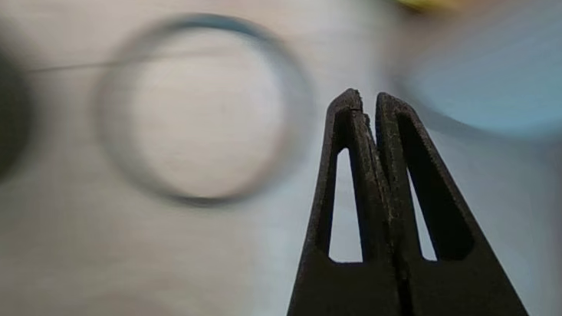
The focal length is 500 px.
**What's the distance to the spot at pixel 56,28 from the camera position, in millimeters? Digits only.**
649

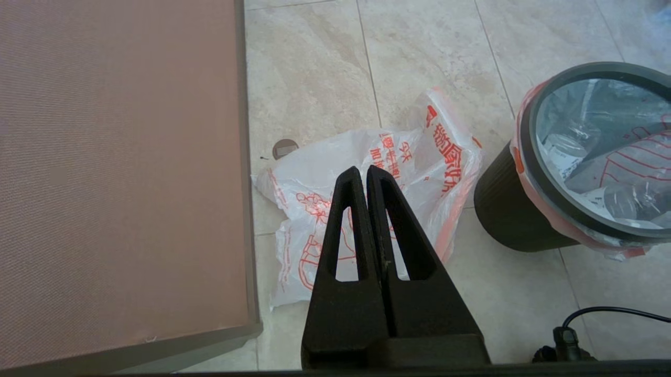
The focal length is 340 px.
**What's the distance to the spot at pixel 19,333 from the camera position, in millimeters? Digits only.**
231

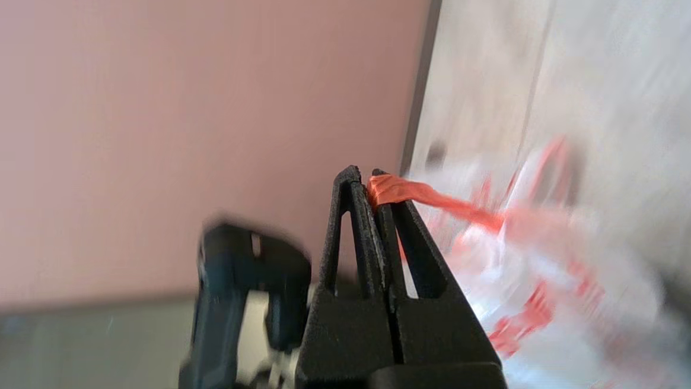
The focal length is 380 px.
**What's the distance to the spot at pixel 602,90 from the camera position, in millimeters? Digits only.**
706

